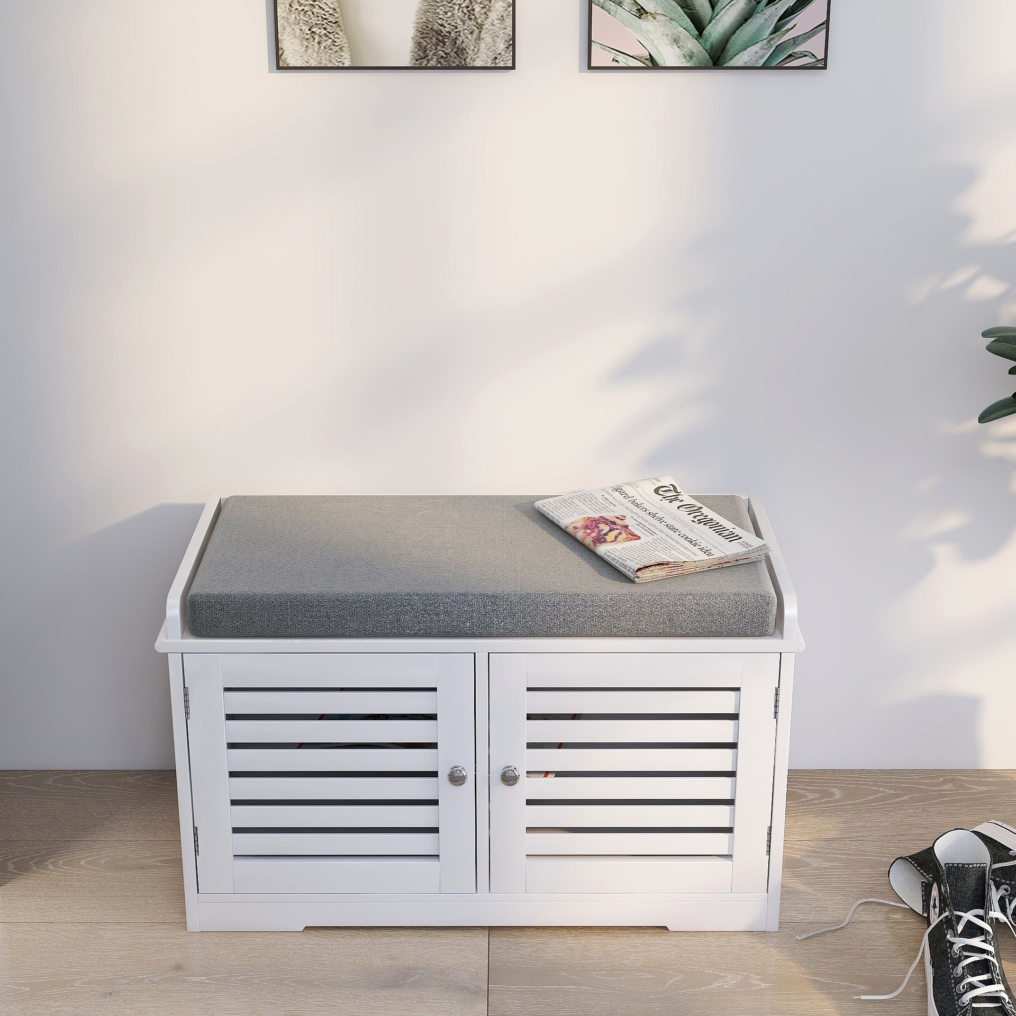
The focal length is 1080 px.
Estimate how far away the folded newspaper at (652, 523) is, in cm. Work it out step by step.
Edges: (535, 502), (769, 551)
Physical size ≈ 36.4 cm
Size in pixels = √((769 - 535)² + (551 - 502)²) = 239 px
Depth = focal length · physical size / size in pixels = 1080 · 36.4 / 239 = 164.5 cm
